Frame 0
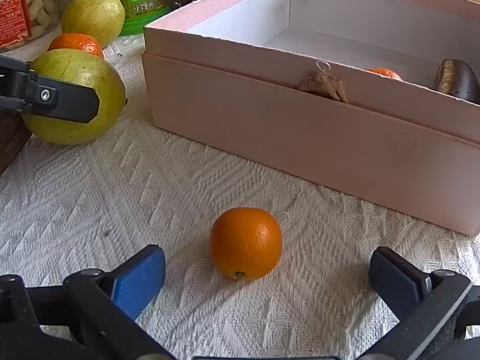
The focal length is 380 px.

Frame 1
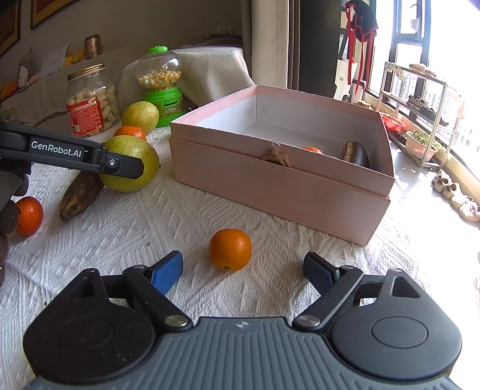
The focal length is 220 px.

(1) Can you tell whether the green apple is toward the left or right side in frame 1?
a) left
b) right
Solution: a
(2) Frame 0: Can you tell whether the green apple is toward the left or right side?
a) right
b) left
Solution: b
